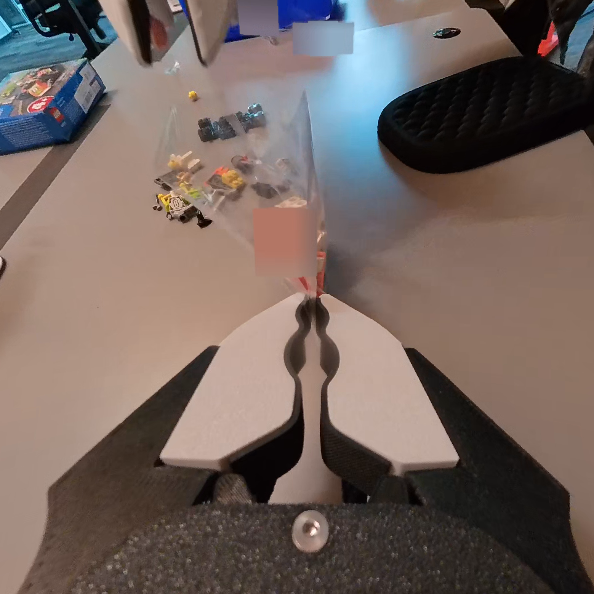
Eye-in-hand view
Figure out the depth difference between the surface at (318, 7) and the closer surface at (210, 308)
Measure in m. Format: JSON
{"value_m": 0.33}
Depth reading at the surface at (469, 101), in m? Format: JSON
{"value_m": 0.30}
What distance separates the surface at (576, 21) from the camera, in m? Format: JSON
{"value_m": 0.29}
Find the distance between the surface at (184, 64) and the camera. Measure in m. Format: JSON
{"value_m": 0.58}
closer one? the surface at (242, 333) / the surface at (201, 72)
Format: JSON
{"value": "surface at (242, 333)"}
Straight-line distance, the surface at (576, 21) to the surface at (201, 72), in m? Format: JSON
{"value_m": 0.50}
I'd like to know the distance between the surface at (242, 333) and the surface at (469, 101). Measure in m. Format: JSON
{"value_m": 0.33}
